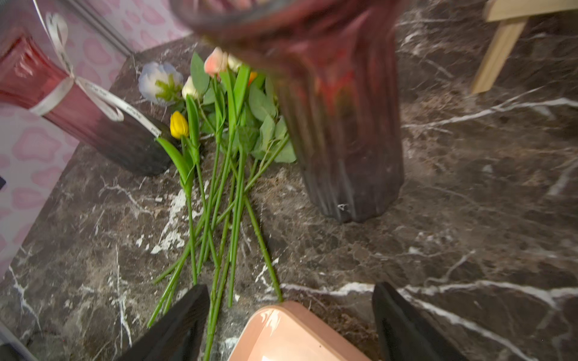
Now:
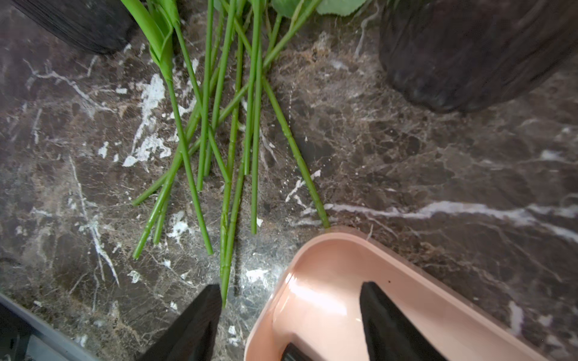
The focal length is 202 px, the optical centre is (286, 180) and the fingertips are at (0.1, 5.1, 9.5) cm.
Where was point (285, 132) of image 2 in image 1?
[256, 231]
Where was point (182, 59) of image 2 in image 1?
[198, 181]
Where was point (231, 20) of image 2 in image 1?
[227, 160]
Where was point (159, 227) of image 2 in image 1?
[168, 301]
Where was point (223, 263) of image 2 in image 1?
[209, 332]
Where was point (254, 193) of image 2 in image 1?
[234, 275]
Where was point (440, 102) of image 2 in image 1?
[339, 217]
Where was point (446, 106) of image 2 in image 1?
[343, 219]
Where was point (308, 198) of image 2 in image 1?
[270, 279]
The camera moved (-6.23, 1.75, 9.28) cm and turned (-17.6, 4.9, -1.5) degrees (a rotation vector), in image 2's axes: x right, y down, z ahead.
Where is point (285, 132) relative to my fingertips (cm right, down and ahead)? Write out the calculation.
Match in image 1: (256, 231)
Lens distortion: small
Corrected for the turn = (256, 231) rotated by (17.6, -4.9, 1.5) degrees = (239, 167)
Shift in x = 239 − 285 = -46 px
Pixels from centre = 239 − 286 = -47 px
Depth = (focal length × move right − pixels from centre × move ahead) ÷ shift = (202 × (-6.23) − (-47) × 9.28) ÷ (-46) = (-1258.46 − (-436.16)) ÷ (-46) = -822.3 ÷ (-46) = 17.9 cm
Right of the camera ≈ -0.1 cm
Down from the camera ≈ -4.0 cm
From the fingertips = (right, down, depth) − fingertips = (-0.1, -4.0, 17.9) − (0.1, 5.1, 9.5) = (-0.2, -9.1, 8.4) cm
If I closed now, would that point be between the fingertips? no
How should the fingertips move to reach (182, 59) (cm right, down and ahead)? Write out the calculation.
Match in image 1: (198, 181)
Lens distortion: small, but non-square pixels can throw off triangulation
Depth by eye ≈ 22.3 cm
Right of the camera ≈ -11.5 cm
Down from the camera ≈ -12.5 cm
From the fingertips = (right, down, depth) − fingertips = (-11.5, -12.5, 22.3) − (0.1, 5.1, 9.5) = (-11.6, -17.6, 12.8) cm
If I closed now, would that point be between the fingertips? no
